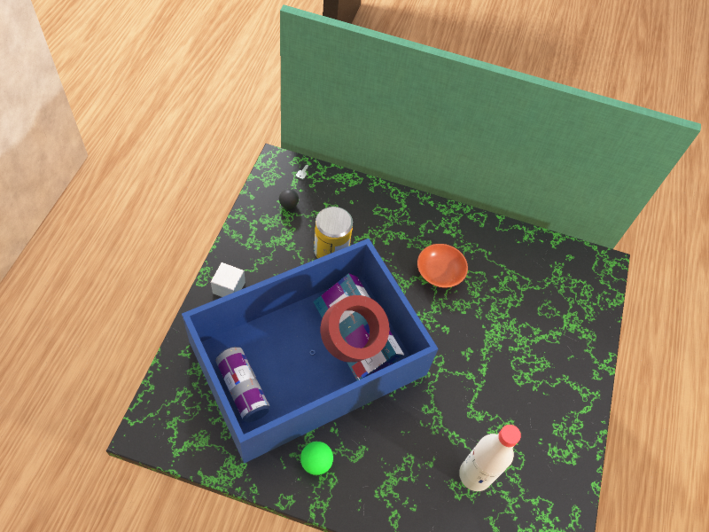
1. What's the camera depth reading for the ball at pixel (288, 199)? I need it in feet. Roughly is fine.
5
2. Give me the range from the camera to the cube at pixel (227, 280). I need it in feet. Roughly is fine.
4
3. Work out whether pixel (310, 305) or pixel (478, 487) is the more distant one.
pixel (310, 305)
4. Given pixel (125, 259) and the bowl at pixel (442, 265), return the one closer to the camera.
bowl at pixel (442, 265)
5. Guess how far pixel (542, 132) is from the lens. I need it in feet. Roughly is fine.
5
